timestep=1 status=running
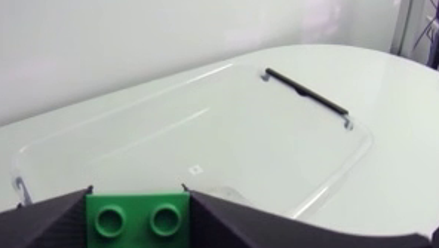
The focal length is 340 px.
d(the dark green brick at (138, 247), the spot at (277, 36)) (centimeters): 85.0
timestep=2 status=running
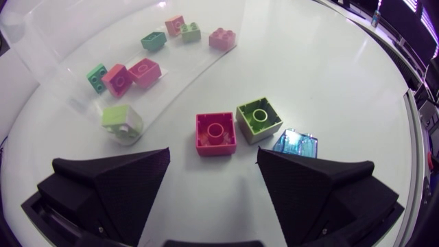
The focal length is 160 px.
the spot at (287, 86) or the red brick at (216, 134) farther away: spot at (287, 86)
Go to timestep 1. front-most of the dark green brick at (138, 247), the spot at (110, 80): dark green brick at (138, 247)
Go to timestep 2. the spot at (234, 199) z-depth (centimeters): 11.3
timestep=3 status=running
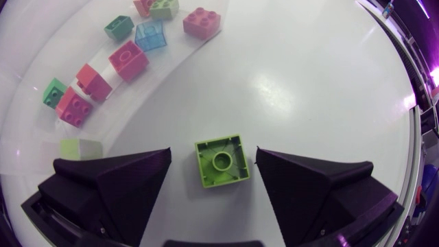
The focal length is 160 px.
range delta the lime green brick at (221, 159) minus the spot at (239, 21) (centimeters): -7.3
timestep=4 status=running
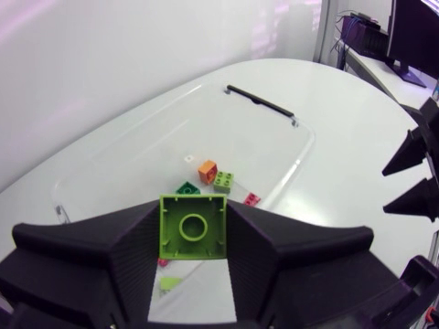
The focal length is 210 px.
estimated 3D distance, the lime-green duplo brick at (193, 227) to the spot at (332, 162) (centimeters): 43.1
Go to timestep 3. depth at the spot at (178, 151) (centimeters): 12.2
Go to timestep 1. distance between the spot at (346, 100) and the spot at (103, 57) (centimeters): 50.2
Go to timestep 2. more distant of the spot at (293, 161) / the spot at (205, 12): spot at (205, 12)
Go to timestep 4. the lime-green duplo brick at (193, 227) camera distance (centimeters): 10.1
